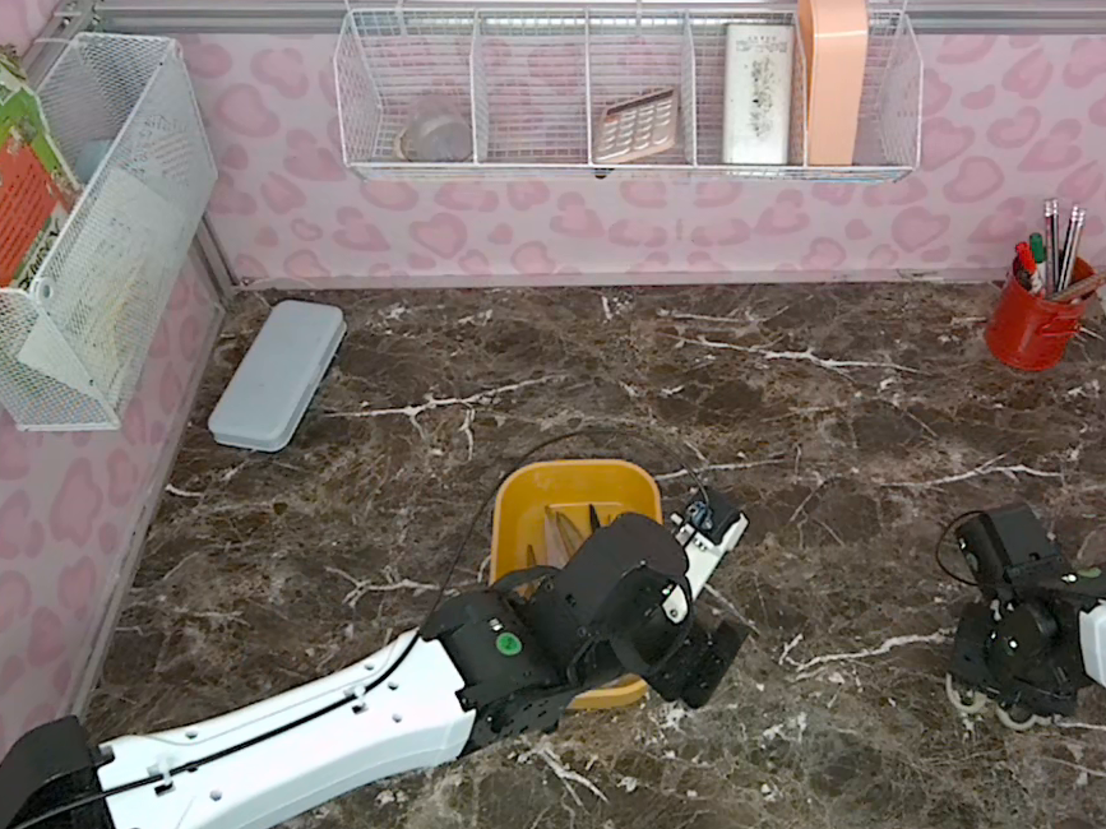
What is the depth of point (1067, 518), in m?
1.01
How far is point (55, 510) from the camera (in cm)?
93.7
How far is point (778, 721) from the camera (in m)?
0.88
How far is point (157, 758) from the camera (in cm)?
44.7
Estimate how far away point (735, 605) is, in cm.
94.9
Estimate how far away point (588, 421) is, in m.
1.10
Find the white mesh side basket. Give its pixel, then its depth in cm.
(33, 204), 79.5 cm
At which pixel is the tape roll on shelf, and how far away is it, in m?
(430, 138), 0.946 m
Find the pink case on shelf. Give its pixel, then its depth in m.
(833, 4), 0.831 m
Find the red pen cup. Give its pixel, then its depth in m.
(1028, 332), 1.129 m
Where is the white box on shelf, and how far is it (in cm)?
(757, 58), 93.5 cm
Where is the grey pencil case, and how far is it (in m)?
(283, 362), 1.133 m
